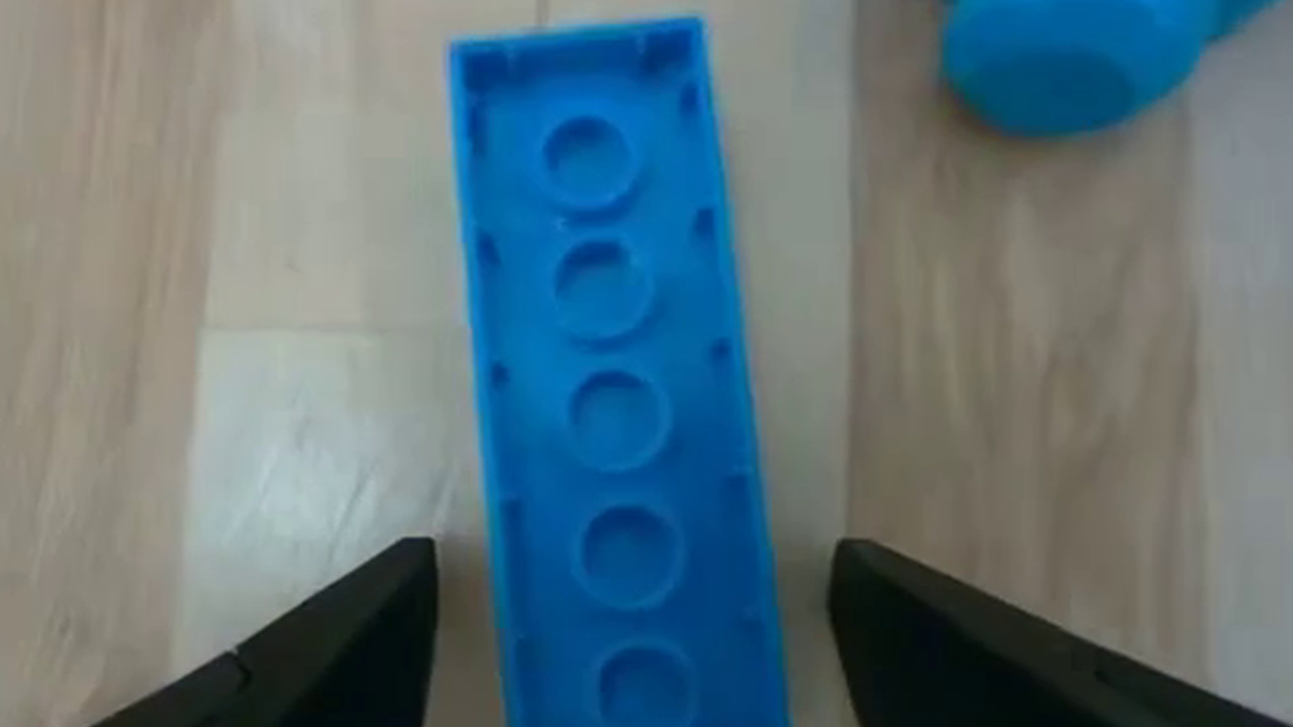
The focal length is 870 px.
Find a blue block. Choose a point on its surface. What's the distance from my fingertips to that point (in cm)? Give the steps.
Where the fingertips would meet: pixel (644, 584), depth ≈ 11.0 cm
Blue block: pixel (626, 509), depth ≈ 9.9 cm
Ahead = object depth - fingertip depth = 9.9 - 11.0 = -1.1 cm
Right of the fingertips ≈ -0.3 cm
Down from the fingertips ≈ -1.0 cm
Distance = sqrt(ahead^2 + right^2 + down^2) = sqrt((-1.1)^2 + (-0.3)^2 + (-1.0)^2) = 1.5 cm
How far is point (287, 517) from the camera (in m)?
0.114
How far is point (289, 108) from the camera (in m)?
0.120
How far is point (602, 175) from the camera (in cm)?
10.6
